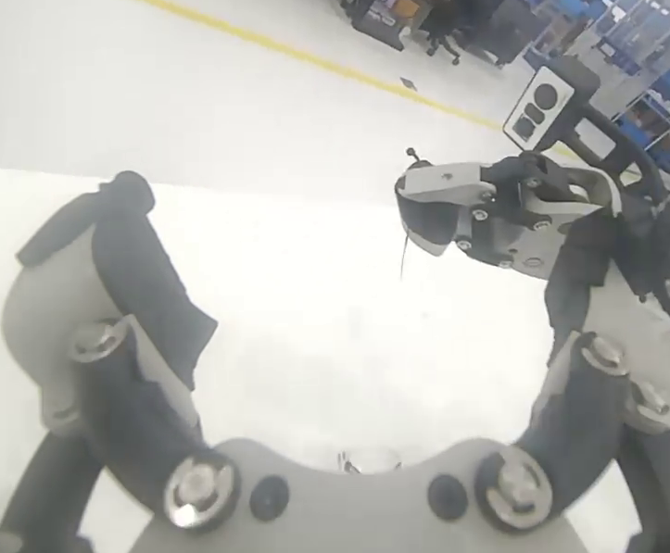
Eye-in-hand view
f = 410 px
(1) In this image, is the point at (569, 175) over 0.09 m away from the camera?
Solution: yes
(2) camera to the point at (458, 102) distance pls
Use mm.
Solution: It's about 2981 mm away.
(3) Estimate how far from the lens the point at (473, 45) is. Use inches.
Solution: 156.2 in.
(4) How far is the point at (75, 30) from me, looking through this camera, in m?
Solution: It's roughly 1.446 m from the lens.
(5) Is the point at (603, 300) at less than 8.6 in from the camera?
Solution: yes
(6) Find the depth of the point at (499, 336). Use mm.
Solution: I'd estimate 586 mm.
